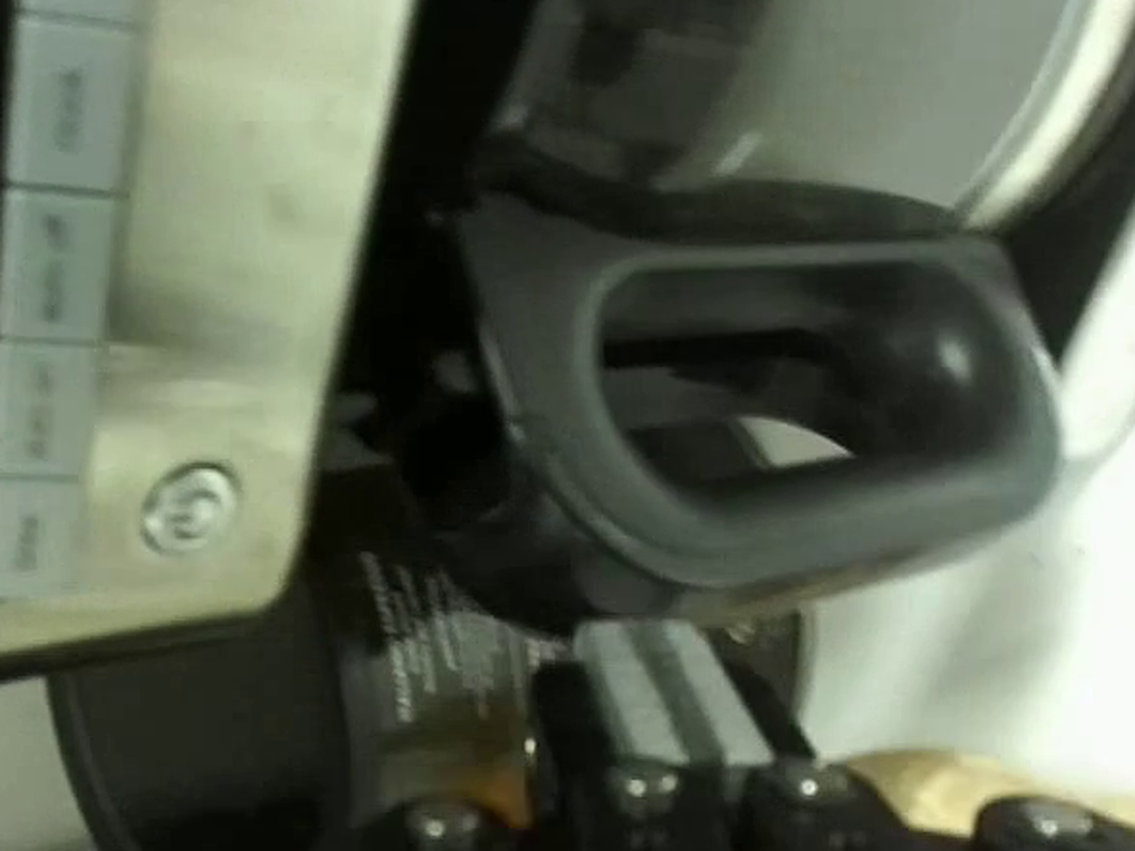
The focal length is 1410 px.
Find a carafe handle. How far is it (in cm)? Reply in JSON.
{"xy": [828, 498], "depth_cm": 23.5}
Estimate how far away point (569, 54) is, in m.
0.208
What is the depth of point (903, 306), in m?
0.277
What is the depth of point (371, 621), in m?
0.331
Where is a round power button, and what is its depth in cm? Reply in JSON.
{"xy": [191, 506], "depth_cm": 18.1}
